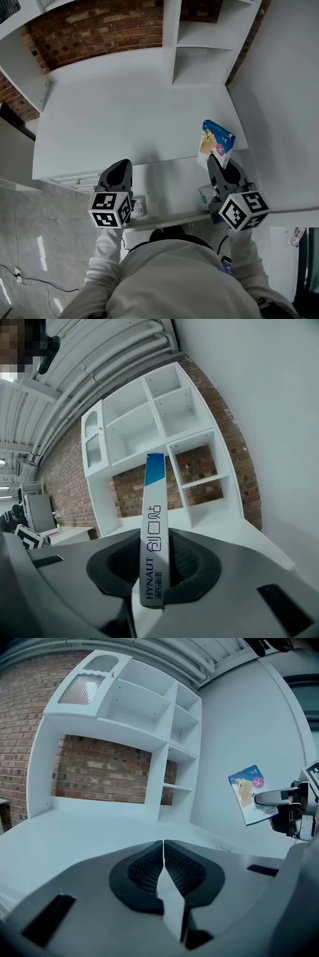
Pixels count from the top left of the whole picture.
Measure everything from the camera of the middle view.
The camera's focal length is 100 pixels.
Operator: Distance from camera to the box at 153,534: does it exceed 0.2 meters?
Robot: Nope.
Operator: Estimate the camera's range to the spot at 241,466.
Robot: Somewhere near 0.670 meters.
Operator: Give the depth of the spot at 218,494 relative to the camera.
Robot: Approximately 0.718 meters.
Operator: For this image, is the camera closer to the spot at 131,472 or not, when compared with the spot at 132,456?
Robot: Nope.
Operator: nearer the camera? the spot at 245,488 or the spot at 97,392
Robot: The spot at 245,488 is nearer the lens.
Operator: Say the depth of the spot at 86,398.
Robot: Roughly 0.991 meters from the viewpoint.
Operator: how far the box at 153,534 from the spot at 131,472
Robot: That's roughly 0.897 meters.
Operator: Checking: how far is the spot at 132,456 from the spot at 86,398?
Robot: Around 1.344 meters.
